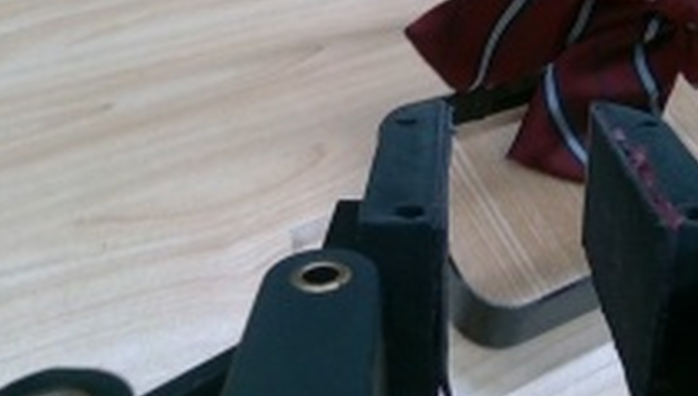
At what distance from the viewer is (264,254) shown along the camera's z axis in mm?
281

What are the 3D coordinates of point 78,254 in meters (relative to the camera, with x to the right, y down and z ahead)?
(-0.097, 0.020, 0.281)

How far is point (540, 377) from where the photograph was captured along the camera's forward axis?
250 millimetres

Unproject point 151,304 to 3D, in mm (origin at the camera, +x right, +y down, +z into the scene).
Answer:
(-68, 36, 269)

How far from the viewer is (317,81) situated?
338mm

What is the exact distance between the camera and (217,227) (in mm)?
288

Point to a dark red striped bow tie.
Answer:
[609, 38]

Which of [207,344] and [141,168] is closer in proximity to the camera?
[207,344]

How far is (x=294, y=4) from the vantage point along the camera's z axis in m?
0.373

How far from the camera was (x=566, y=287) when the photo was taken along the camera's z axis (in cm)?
23.7

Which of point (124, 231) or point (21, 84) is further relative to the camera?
point (21, 84)

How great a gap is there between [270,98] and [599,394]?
18.6cm

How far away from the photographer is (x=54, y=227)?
288 millimetres

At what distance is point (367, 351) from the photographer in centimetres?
6.2

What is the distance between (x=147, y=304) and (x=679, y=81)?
0.254 meters

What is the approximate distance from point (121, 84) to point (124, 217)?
0.244 ft

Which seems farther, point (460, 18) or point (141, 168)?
point (141, 168)

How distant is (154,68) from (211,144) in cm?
5.6
